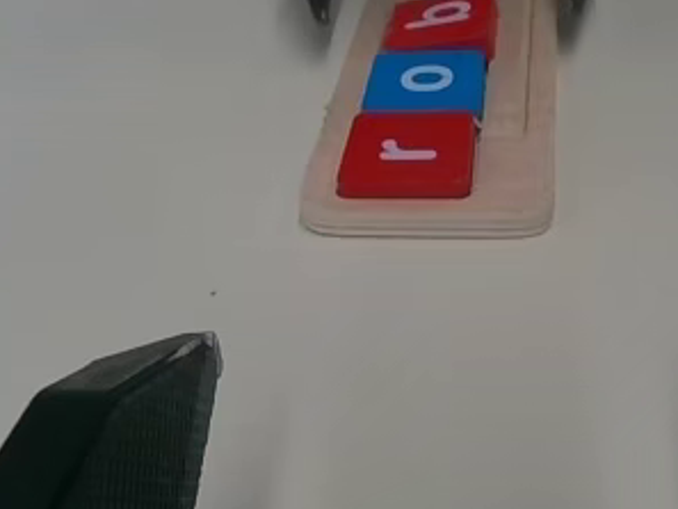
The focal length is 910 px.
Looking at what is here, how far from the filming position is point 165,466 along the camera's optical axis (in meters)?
0.088

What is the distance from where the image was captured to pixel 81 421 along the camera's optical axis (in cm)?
7.6

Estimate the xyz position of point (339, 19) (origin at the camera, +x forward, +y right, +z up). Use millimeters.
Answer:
(275, 1, 71)

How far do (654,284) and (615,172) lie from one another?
0.039 meters

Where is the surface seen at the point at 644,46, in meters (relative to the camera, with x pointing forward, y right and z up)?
(0.240, 0.084, 0.057)

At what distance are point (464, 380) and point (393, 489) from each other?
0.026m

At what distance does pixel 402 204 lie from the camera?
0.195 m

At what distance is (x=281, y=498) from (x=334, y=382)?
0.084 ft

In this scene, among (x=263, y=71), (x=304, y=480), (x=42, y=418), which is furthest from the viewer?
(x=263, y=71)

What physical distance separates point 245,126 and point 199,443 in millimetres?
148

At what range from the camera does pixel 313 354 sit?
0.569ft

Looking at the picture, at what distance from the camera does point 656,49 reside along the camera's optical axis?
24.0 centimetres

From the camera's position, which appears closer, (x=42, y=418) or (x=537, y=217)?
(x=42, y=418)

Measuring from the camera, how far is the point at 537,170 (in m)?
0.198

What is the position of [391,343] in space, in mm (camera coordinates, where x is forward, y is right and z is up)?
(173, 10, -17)

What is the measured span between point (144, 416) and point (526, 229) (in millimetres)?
121

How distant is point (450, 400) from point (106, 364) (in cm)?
8.1

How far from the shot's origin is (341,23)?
0.272 meters

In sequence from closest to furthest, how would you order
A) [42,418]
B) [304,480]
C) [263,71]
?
[42,418] → [304,480] → [263,71]

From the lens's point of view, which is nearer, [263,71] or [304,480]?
[304,480]

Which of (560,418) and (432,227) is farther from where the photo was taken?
(432,227)

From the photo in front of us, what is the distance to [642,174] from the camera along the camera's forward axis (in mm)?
201

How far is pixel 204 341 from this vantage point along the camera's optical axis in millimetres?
102
